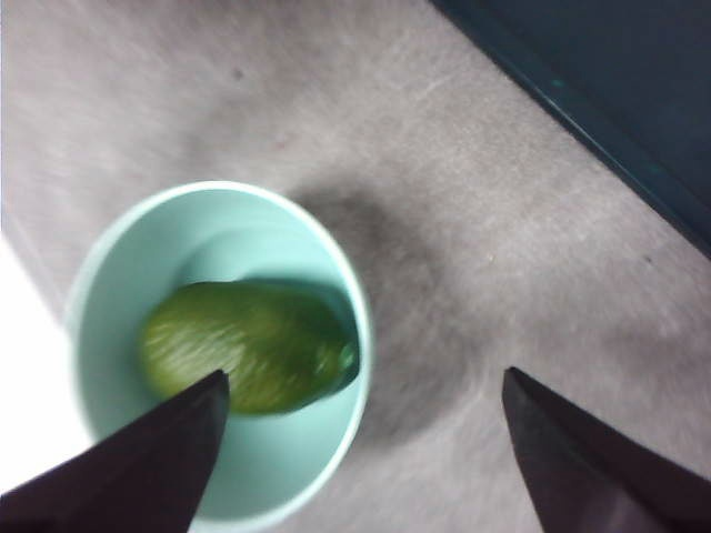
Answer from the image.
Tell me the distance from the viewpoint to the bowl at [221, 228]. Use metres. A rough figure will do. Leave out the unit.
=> 0.21
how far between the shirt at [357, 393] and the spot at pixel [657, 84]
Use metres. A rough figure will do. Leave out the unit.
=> Shirt not visible.
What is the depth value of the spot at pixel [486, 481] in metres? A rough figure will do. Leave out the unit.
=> 0.20
